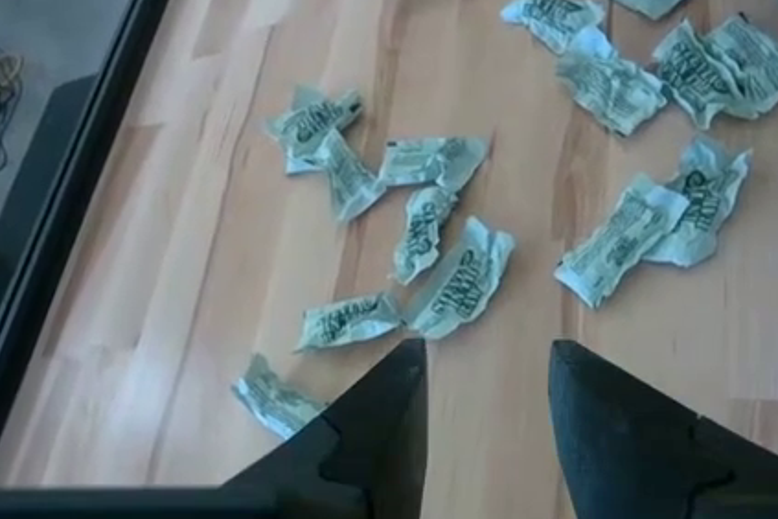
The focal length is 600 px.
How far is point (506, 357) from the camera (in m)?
0.247
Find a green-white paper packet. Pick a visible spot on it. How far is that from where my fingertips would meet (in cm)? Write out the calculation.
Where the fingertips would meet: at (491, 365), depth ~ 11.0 cm
Green-white paper packet: at (648, 208), depth ~ 23.7 cm
Ahead = object depth - fingertip depth = 23.7 - 11.0 = 12.7 cm
Right of the fingertips ~ 7.4 cm
Down from the fingertips ~ -4.0 cm
Total distance = sqrt(ahead**2 + right**2 + down**2) = sqrt(12.7**2 + 7.4**2 + (-4.0)**2) = 15.2 cm
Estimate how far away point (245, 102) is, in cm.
38.9
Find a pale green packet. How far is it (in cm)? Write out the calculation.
Position in the image: (714, 172)
Opposite edges: (674, 263), (719, 146)
Size in pixels = sqrt((719 - 674)**2 + (263 - 146)**2) = 125 px
Real size ~ 5.1 cm
Depth = focal length * real size / size in pixels = 600 * 5.1 / 125 = 24.5 cm
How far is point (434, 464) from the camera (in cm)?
24.3
